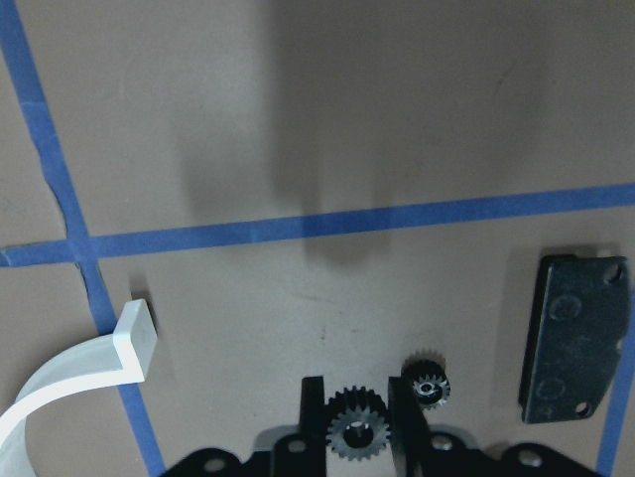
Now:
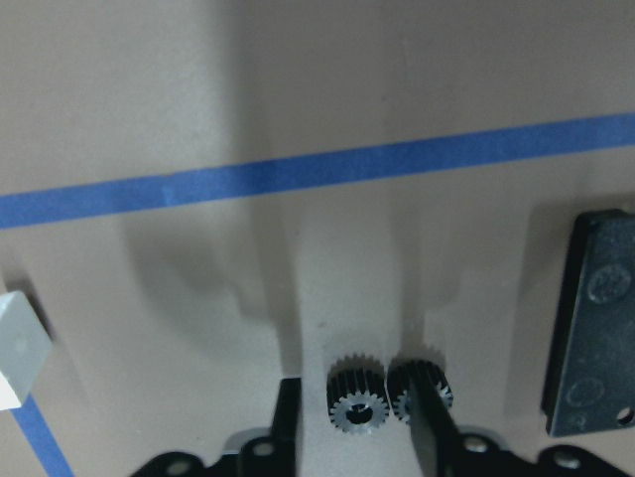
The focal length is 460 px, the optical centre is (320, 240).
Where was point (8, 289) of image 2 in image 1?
[133, 297]
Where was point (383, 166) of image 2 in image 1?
[404, 219]
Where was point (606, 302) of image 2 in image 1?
[564, 321]
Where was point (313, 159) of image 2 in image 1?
[356, 213]
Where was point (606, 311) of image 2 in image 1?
[564, 327]
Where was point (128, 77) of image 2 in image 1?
[236, 157]
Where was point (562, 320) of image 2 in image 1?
[532, 333]
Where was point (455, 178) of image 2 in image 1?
[455, 229]
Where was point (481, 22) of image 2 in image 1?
[474, 128]
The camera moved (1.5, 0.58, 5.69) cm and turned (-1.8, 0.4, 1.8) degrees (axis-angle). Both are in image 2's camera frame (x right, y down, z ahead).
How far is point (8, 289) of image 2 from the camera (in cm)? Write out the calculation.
Match in image 1: (133, 297)
Lens distortion: small
Corrected for the turn = (133, 297) rotated by (1.8, -0.4, -1.8) degrees = (132, 288)
Shift in x = 132 − 8 = 124 px
Pixels from centre = 132 − 320 = -188 px
Depth = (focal length × move right − pixels from centre × move ahead) / shift = (460 × 1.5 − (-188) × 5.69) / 124 = (690 − (-1069.72)) / 124 = 1759.72 / 124 = 14.2 cm
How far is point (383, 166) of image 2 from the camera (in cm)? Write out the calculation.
Match in image 1: (404, 219)
Lens distortion: small
Corrected for the turn = (404, 219) rotated by (1.8, -0.4, -1.8) degrees = (400, 202)
Shift in y = 202 − 166 = 36 px
Pixels from centre = 202 − 240 = -38 px
Depth = (focal length × move down − pixels from centre × move ahead) / shift = (460 × 0.58 − (-38) × 5.69) / 36 = (266.8 − (-216.22)) / 36 = 483.02 / 36 = 13.4 cm
